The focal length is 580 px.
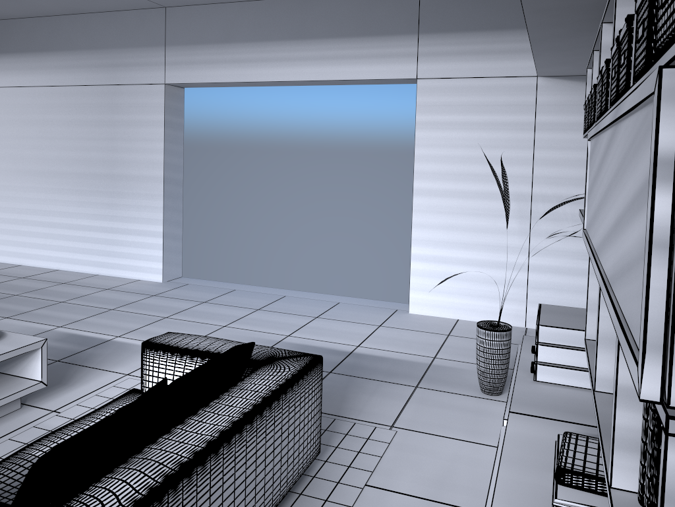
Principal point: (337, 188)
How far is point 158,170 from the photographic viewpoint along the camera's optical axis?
651 centimetres

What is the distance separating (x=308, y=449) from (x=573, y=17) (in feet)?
8.09

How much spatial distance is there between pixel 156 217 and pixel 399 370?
11.9 ft

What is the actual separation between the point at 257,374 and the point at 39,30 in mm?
6229

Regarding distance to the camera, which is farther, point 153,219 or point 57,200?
point 57,200

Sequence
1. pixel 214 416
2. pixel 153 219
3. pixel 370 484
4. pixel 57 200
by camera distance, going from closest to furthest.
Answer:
pixel 214 416, pixel 370 484, pixel 153 219, pixel 57 200

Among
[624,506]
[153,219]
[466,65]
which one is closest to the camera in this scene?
[624,506]

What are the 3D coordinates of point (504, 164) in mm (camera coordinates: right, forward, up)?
(1492, 5187, 215)

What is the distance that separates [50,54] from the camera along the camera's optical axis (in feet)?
22.9

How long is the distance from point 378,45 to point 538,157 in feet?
5.92

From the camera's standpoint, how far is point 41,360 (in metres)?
3.32

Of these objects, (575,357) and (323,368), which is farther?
(323,368)

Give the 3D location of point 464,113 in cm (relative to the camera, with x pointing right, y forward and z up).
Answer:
(116, 529, 69)

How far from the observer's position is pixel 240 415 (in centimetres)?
208

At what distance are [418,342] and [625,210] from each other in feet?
12.7

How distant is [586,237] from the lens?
1980mm

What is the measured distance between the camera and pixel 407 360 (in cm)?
427

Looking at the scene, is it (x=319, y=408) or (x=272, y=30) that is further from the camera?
(x=272, y=30)

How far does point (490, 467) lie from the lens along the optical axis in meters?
2.82

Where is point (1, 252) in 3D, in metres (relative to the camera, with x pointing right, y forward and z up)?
(-4.29, 7.41, -0.81)

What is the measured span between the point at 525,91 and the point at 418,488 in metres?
3.56

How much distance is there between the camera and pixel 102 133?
6759mm

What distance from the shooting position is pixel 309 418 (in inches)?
102
